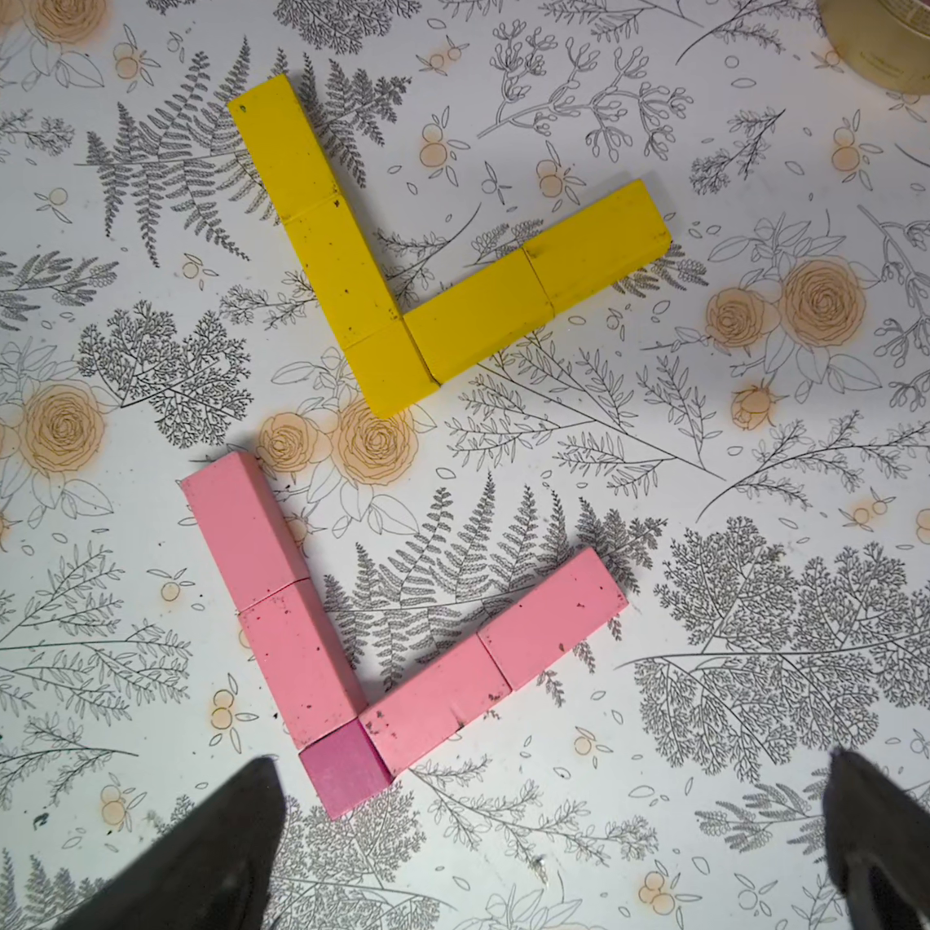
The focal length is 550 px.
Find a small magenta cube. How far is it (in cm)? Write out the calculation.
Location: (345, 773)
Endpoints: (325, 737), (364, 800)
Span in the image = √((364 − 325)² + (800 − 737)²) = 74 px
Physical span ≈ 3.0 cm
Distance from the camera = focal length × physical span ÷ span in the image = 550 × 3.0 ÷ 74 = 22.3 cm
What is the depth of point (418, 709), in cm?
23.5
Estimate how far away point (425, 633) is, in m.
0.25
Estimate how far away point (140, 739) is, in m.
0.25
